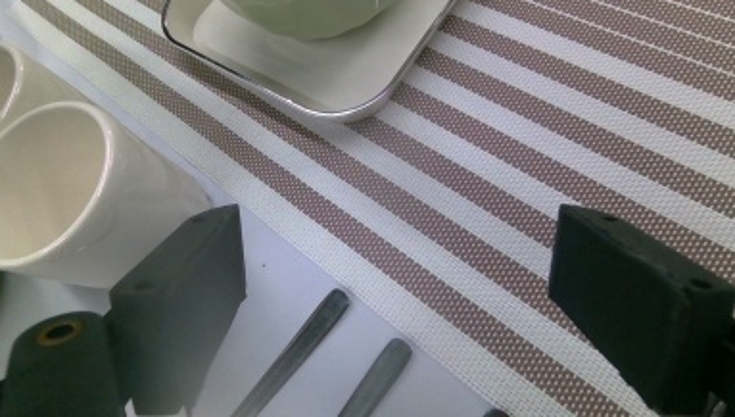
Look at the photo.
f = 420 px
Along the optical axis, the point at (x=189, y=198) is offset behind the point at (x=718, y=298) by 113 mm.
Along the optical axis, the point at (x=603, y=12) is offset behind the point at (x=25, y=204) by 33 mm.
Along the optical axis, the point at (x=348, y=89) is offset behind the point at (x=81, y=162) by 38 mm.
The distance separating the point at (x=189, y=198) and the point at (x=81, y=162) is roughly 43 mm.
The depth at the point at (x=565, y=29) is 192 mm.
The estimated distance from the point at (x=25, y=204) to the point at (x=565, y=29) is 241 mm.
